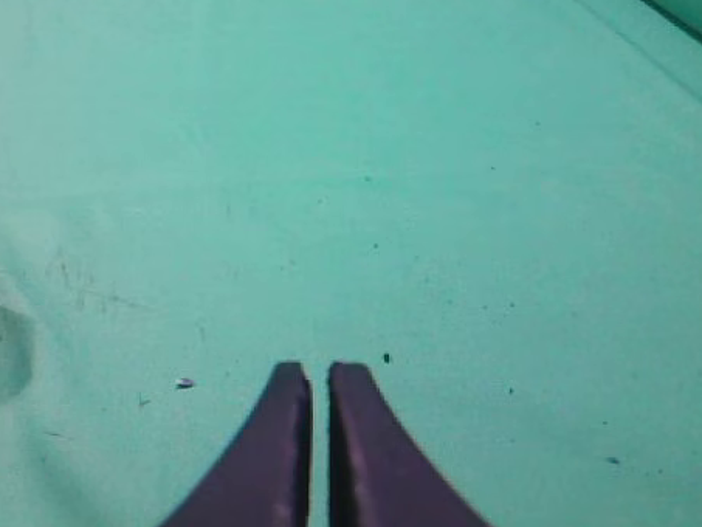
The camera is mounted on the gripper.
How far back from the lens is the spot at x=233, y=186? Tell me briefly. The depth of the spot at x=233, y=186 is 380 mm.
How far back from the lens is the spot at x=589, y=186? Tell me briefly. The depth of the spot at x=589, y=186 is 372 mm.
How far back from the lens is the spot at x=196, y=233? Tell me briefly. The depth of the spot at x=196, y=233 is 354 mm.
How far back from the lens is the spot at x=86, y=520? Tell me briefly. The depth of the spot at x=86, y=520 is 250 mm.
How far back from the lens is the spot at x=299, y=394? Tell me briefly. The depth of the spot at x=299, y=394 is 104 mm.
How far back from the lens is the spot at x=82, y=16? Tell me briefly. The depth of the spot at x=82, y=16 is 534 mm.
